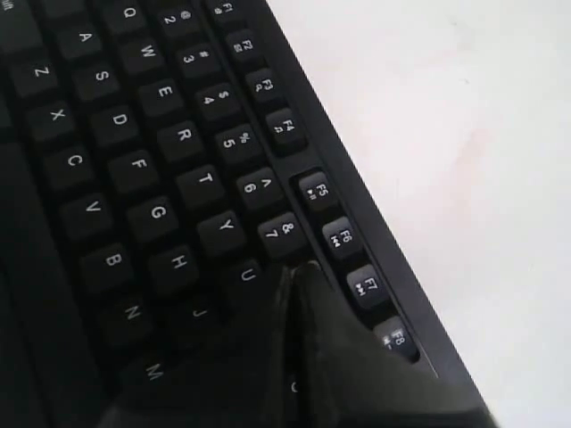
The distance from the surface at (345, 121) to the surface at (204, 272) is 9.7 cm.
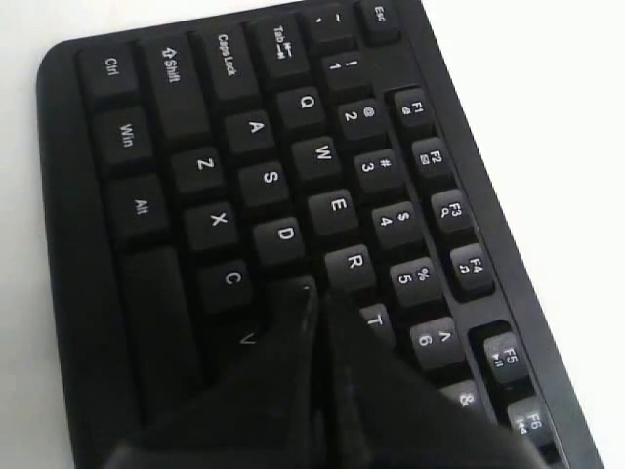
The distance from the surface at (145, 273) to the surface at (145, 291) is 0.6 cm.
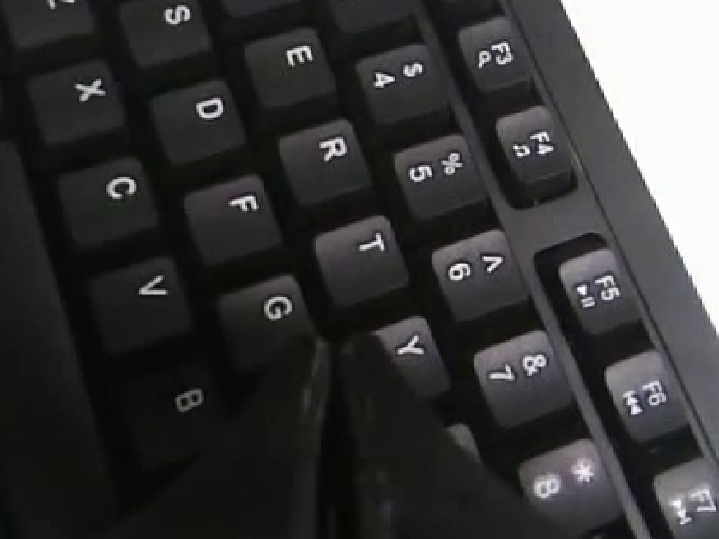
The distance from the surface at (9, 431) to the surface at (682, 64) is 15.9 cm.
